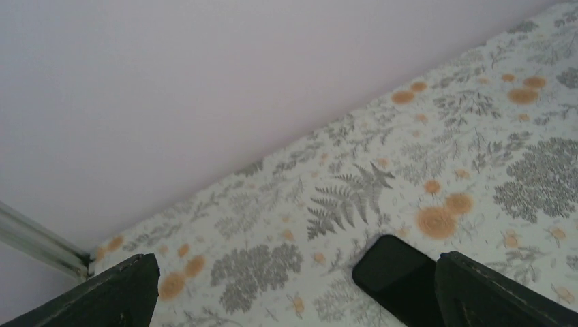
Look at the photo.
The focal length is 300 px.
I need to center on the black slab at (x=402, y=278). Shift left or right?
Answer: right
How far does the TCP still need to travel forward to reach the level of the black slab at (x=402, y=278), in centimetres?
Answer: 16.9 centimeters
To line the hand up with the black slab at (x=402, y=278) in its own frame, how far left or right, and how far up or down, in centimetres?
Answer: right 11.9 centimeters and down 18.0 centimeters
